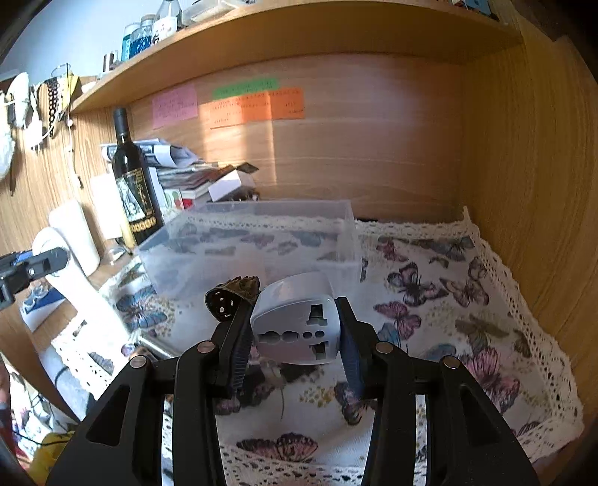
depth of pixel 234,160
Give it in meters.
0.461 meters
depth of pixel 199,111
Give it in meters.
0.414 meters
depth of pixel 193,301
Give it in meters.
0.258 meters
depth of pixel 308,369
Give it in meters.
0.180 meters
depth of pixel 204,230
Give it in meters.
0.413 meters
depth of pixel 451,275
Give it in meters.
0.260 meters
